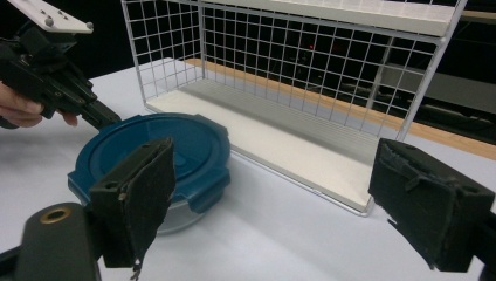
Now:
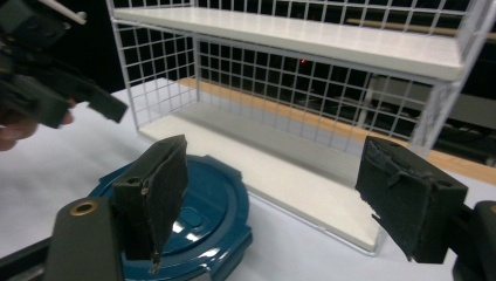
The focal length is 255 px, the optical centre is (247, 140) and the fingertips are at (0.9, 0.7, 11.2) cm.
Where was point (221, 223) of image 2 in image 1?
[203, 165]
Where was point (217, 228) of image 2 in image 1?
[197, 169]
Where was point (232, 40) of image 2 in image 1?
[236, 7]
